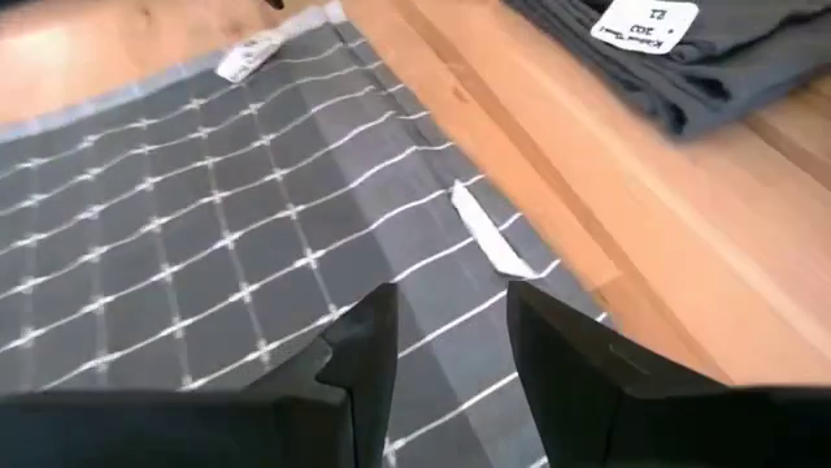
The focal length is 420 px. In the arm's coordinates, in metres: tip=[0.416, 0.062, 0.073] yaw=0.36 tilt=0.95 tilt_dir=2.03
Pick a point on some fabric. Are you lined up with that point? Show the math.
Fabric: at (751, 51)
Spot straight below the gripper: (466, 382)
Error right in the picture ~ 0.163 m
Error up in the picture ~ 0.164 m
Picture right, in the arm's axes = (cos(yaw), sin(yaw)) = (cos(0.36), sin(0.36)) = (0.936, 0.352)
Picture up, in the arm's axes = (-sin(yaw), cos(yaw)) = (-0.352, 0.936)
Move = error right * picture right + error up * picture up = 0.163 * (0.936, 0.352) + 0.164 * (-0.352, 0.936) = (0.095, 0.211) m
Target = tip + move = (0.416, 0.062) + (0.095, 0.211) = (0.511, 0.273) m
Distance to move = sqrt(0.095**2 + 0.211**2) = 0.231 m
Lined up (within 0.02 m)? 0.231 >= 0.02, so no
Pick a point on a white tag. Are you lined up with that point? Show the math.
White tag: at (642, 25)
Spot straight below the gripper: (466, 382)
Error right in the picture ~ 0.113 m
Error up in the picture ~ 0.192 m
Picture right, in the arm's axes = (cos(yaw), sin(yaw)) = (cos(0.36), sin(0.36)) = (0.936, 0.352)
Picture up, in the arm's axes = (-sin(yaw), cos(yaw)) = (-0.352, 0.936)
Move = error right * picture right + error up * picture up = 0.113 * (0.936, 0.352) + 0.192 * (-0.352, 0.936) = (0.038, 0.219) m
Target = tip + move = (0.416, 0.062) + (0.038, 0.219) = (0.454, 0.281) m
Distance to move = sqrt(0.038**2 + 0.219**2) = 0.222 m
Lined up (within 0.02 m)? 0.222 >= 0.02, so no
